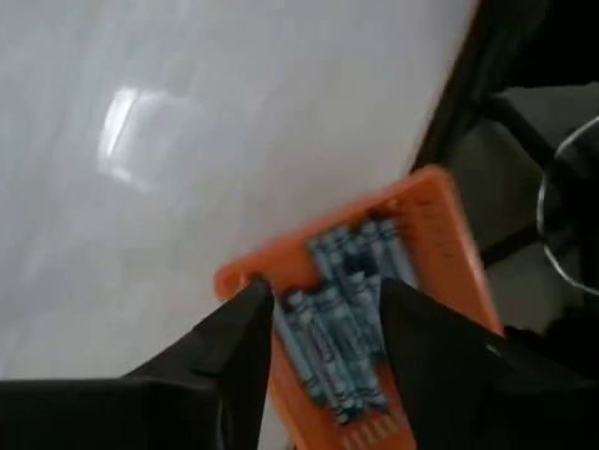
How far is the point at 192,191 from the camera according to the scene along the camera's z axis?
0.188 m

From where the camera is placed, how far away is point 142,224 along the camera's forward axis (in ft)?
0.601

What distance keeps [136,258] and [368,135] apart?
0.417 feet

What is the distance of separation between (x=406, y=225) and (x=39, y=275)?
0.578 feet

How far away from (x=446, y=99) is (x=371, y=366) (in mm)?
144

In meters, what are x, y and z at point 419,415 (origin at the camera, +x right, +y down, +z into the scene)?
(0.024, 0.038, 0.081)

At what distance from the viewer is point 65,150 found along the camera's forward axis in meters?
0.176

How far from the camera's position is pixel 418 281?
21.5 cm

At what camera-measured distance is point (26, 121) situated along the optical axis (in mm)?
173

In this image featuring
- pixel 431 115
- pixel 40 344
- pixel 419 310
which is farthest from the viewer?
pixel 431 115

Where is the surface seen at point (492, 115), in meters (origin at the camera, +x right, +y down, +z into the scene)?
(0.104, -0.059, 0.220)

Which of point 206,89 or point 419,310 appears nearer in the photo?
point 419,310

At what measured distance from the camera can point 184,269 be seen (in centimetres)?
18.7

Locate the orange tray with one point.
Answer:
(433, 238)

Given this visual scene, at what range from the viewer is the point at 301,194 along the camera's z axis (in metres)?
0.199

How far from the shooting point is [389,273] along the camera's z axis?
0.208m

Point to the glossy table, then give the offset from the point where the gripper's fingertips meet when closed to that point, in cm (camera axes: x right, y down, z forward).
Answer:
(122, 119), offset (-8.7, -6.8, 7.2)

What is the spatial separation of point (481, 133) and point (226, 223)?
14.3 cm

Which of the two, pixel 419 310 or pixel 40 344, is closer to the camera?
pixel 419 310
